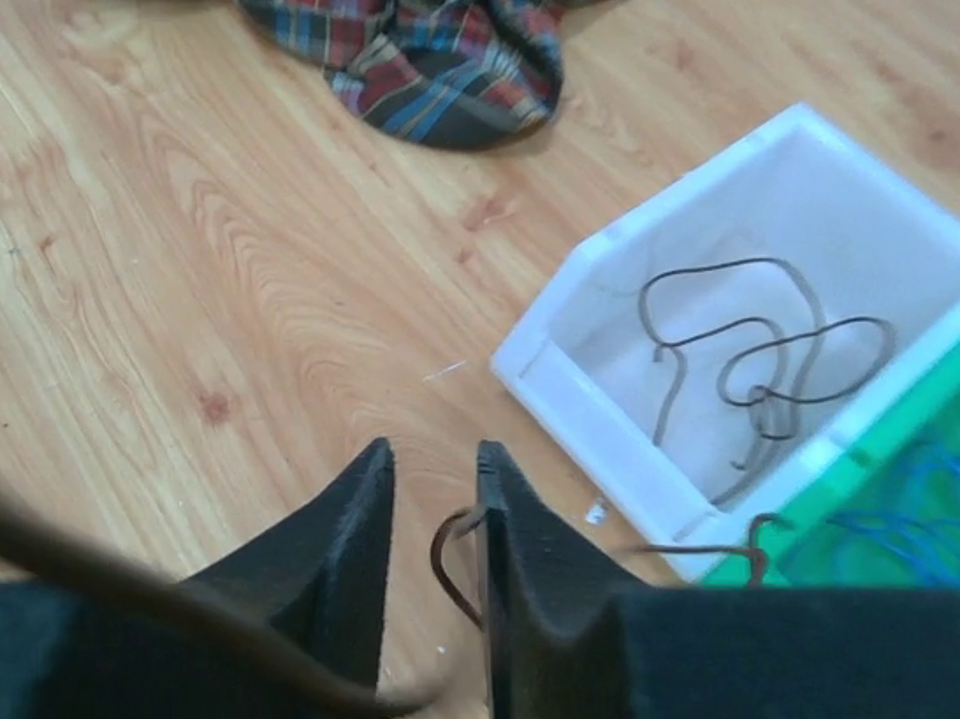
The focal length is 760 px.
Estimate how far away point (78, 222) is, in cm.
38.2
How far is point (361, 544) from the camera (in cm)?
9.4
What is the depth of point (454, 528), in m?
0.32
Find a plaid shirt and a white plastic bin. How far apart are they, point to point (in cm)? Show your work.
Plaid shirt: at (421, 18), depth ~ 42.6 cm
White plastic bin: at (799, 199), depth ~ 35.7 cm
Difference across the image ~ 21.8 cm
Depth difference = 42.6 - 35.7 = 6.9 cm
Total distance = sqrt(difference across the image**2 + depth difference**2) = sqrt(21.8**2 + 6.9**2) = 22.9 cm
